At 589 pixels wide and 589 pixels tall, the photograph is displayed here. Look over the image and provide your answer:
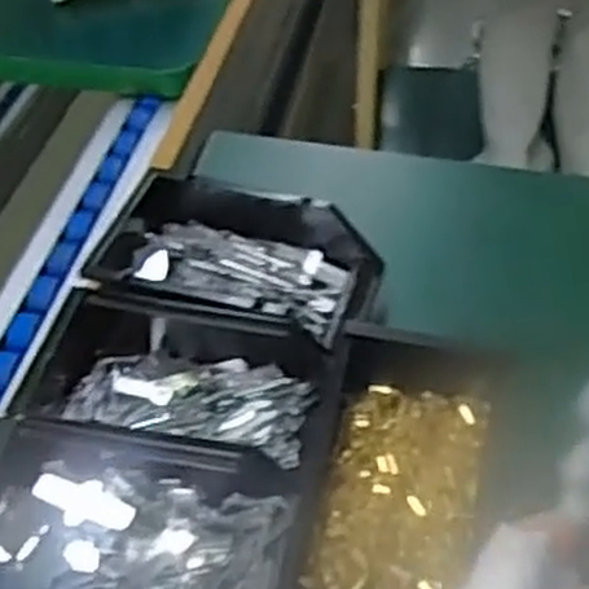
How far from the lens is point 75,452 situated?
55.0 cm

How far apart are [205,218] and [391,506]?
0.26m

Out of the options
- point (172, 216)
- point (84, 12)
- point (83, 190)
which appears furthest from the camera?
point (84, 12)

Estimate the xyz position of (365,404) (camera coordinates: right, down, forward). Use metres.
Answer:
(0.044, 0.068, 0.596)

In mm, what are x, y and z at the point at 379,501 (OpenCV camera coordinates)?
(49, 118, 551)

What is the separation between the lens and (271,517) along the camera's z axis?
0.53m

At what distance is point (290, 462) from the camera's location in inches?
21.97

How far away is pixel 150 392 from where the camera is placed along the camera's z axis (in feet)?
1.99

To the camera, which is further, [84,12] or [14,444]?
[84,12]

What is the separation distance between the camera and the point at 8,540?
1.699ft

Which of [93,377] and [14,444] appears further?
[93,377]

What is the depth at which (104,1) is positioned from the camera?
3.152 feet

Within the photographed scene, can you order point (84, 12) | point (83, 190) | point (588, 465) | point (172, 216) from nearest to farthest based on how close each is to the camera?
1. point (588, 465)
2. point (172, 216)
3. point (83, 190)
4. point (84, 12)

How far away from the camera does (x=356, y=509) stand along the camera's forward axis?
54.5 centimetres

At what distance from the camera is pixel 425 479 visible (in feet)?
1.86

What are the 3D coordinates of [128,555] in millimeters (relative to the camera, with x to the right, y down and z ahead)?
(-88, 139, 522)

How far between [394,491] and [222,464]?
0.332 ft

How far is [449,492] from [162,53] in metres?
0.62

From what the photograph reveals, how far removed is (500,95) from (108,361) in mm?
1197

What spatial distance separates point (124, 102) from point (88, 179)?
4.59 inches

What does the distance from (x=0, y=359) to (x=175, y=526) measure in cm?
19.7

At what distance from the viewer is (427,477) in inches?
22.37
